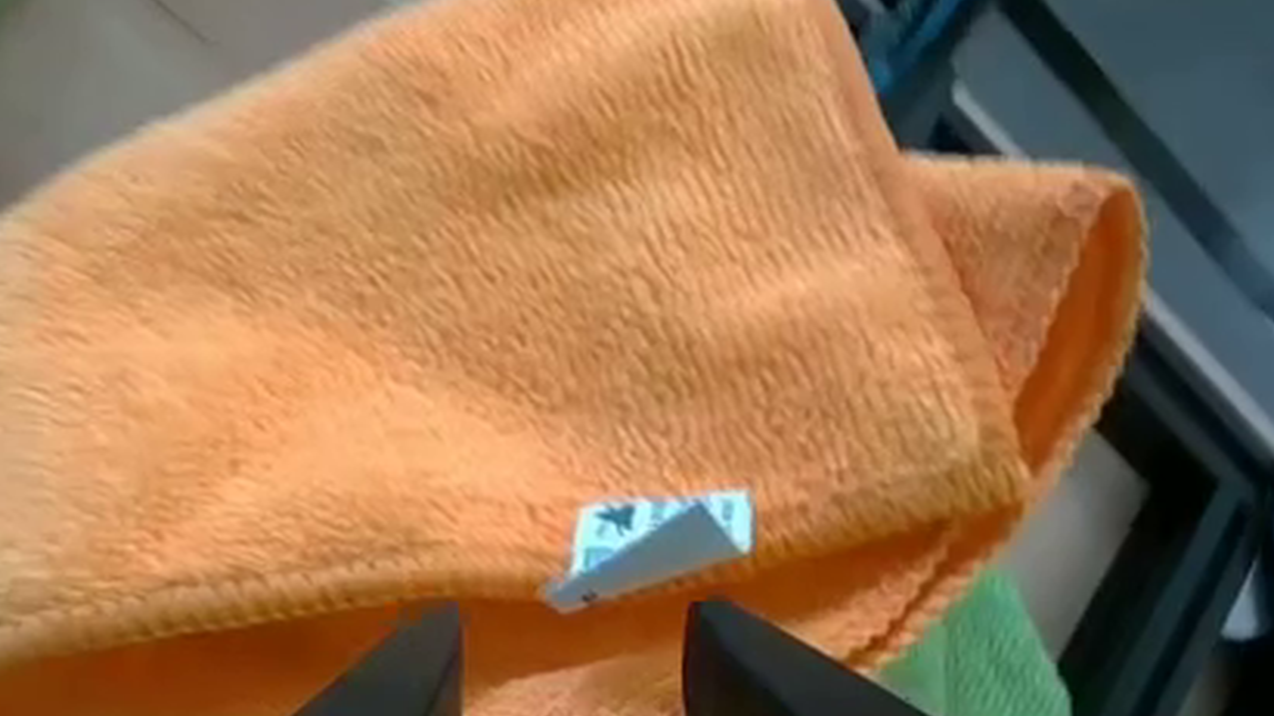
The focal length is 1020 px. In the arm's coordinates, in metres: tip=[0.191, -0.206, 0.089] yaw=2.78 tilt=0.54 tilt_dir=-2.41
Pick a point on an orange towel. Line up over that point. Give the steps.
Orange towel: pixel (416, 398)
Going straight down, the gripper lands at: (586, 656)
Gap right in the picture ~ -0.014 m
Gap up in the picture ~ 0.034 m
Picture right, in the arm's axes = (cos(yaw), sin(yaw)) = (cos(2.78), sin(2.78)) = (-0.935, 0.354)
Picture up, in the arm's axes = (-sin(yaw), cos(yaw)) = (-0.354, -0.935)
Move = gap right * picture right + gap up * picture up = -0.014 * (-0.935, 0.354) + 0.034 * (-0.354, -0.935) = (0.001, -0.037) m
Goal = tip + move = (0.191, -0.206) + (0.001, -0.037) = (0.192, -0.243) m
Length of the move = sqrt(0.001**2 + (-0.037)**2) = 0.037 m
Lined up already (within 0.02 m)? 0.037 >= 0.02, so no
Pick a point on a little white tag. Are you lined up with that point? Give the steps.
Little white tag: pixel (646, 540)
Going straight down, the gripper lands at: (586, 656)
Gap right in the picture ~ 0.007 m
Gap up in the picture ~ 0.013 m
Picture right, in the arm's axes = (cos(yaw), sin(yaw)) = (cos(2.78), sin(2.78)) = (-0.935, 0.354)
Picture up, in the arm's axes = (-sin(yaw), cos(yaw)) = (-0.354, -0.935)
Move = gap right * picture right + gap up * picture up = 0.007 * (-0.935, 0.354) + 0.013 * (-0.354, -0.935) = (-0.011, -0.010) m
Goal = tip + move = (0.191, -0.206) + (-0.011, -0.010) = (0.180, -0.216) m
Length of the move = sqrt((-0.011)**2 + (-0.010)**2) = 0.015 m
Lined up (within 0.02 m)? 0.015 < 0.02, so yes
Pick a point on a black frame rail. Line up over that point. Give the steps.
Black frame rail: pixel (1129, 602)
Going straight down, the gripper lands at: (586, 656)
Gap right in the picture ~ 0.181 m
Gap up in the picture ~ 0.007 m
Picture right, in the arm's axes = (cos(yaw), sin(yaw)) = (cos(2.78), sin(2.78)) = (-0.935, 0.354)
Picture up, in the arm's axes = (-sin(yaw), cos(yaw)) = (-0.354, -0.935)
Move = gap right * picture right + gap up * picture up = 0.181 * (-0.935, 0.354) + 0.007 * (-0.354, -0.935) = (-0.172, 0.058) m
Goal = tip + move = (0.191, -0.206) + (-0.172, 0.058) = (0.019, -0.148) m
Length of the move = sqrt((-0.172)**2 + 0.058**2) = 0.182 m
Lined up already (within 0.02 m)? 0.182 >= 0.02, so no
